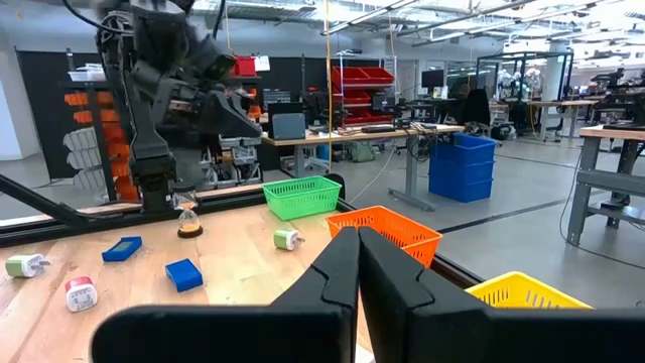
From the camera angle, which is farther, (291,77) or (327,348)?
(291,77)

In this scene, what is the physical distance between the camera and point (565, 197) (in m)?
2.94

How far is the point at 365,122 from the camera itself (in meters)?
2.77

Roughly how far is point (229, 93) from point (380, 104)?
2498 mm

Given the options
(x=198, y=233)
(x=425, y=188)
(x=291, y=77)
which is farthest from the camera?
(x=291, y=77)

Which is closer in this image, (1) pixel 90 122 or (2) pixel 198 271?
(2) pixel 198 271

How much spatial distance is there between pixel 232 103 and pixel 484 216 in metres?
2.58

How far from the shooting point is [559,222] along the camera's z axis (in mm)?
2487

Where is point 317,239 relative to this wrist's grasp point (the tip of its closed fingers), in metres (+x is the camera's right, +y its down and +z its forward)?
(-0.028, 0.077, 0.480)

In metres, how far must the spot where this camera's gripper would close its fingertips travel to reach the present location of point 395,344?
0.04

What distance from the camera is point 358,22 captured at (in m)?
4.52

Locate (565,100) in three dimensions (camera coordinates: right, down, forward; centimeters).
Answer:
(327.8, -117.2, 453.9)

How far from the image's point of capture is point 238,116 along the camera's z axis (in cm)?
44.1

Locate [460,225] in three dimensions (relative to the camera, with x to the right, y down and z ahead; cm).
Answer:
(99.0, 30.0, 248.8)

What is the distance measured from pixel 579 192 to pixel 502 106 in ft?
10.06

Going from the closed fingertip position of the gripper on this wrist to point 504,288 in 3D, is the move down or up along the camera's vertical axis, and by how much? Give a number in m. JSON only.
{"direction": "down", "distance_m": 0.090}

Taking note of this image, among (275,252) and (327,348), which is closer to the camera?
(327,348)

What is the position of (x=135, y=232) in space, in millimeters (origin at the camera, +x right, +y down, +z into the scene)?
(-371, 91, 637)

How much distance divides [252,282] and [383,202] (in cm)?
251.2

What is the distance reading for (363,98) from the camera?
119.36 inches

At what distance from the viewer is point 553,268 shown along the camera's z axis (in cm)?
189.3

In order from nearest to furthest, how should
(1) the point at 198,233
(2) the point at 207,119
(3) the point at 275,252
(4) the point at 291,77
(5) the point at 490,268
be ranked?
1. (2) the point at 207,119
2. (3) the point at 275,252
3. (1) the point at 198,233
4. (5) the point at 490,268
5. (4) the point at 291,77

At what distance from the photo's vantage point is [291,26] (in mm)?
4514

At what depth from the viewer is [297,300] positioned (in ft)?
0.20

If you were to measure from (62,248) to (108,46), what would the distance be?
384mm

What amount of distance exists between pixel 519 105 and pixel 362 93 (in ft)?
9.59

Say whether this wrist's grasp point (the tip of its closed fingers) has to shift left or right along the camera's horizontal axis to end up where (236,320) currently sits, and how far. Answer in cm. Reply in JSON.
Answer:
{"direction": "left", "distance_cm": 2.1}
